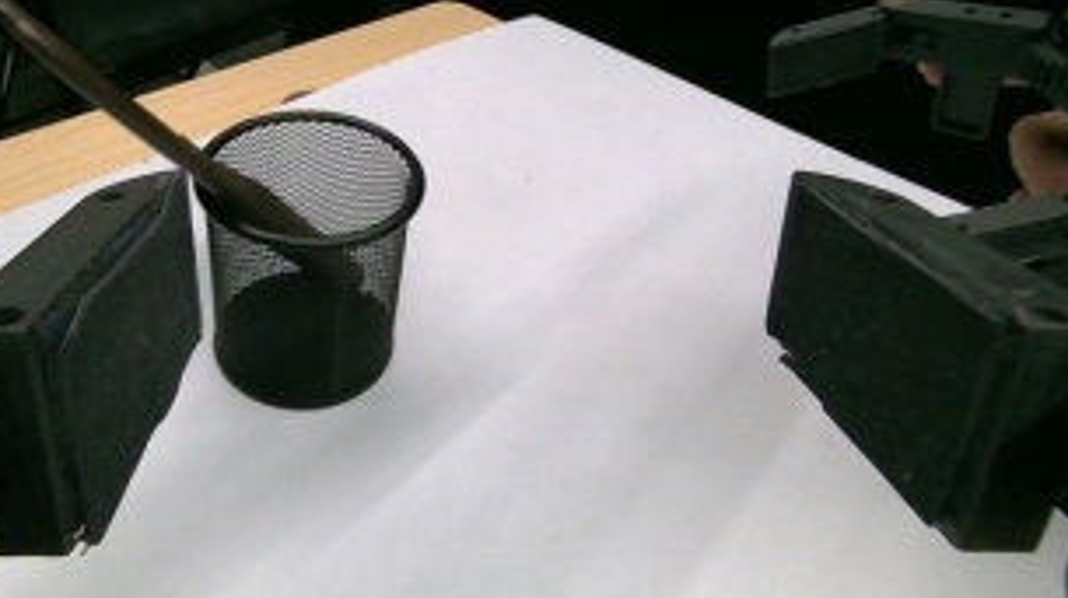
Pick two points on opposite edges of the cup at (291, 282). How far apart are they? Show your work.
Actual span ~ 12.8 cm
Endpoints: (268, 404), (325, 113)
Apparent span = sqrt((325 - 268)**2 + (404 - 113)**2) = 297 px
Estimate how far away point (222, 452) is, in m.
0.307
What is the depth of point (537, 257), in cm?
42.8
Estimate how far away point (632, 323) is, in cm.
39.5
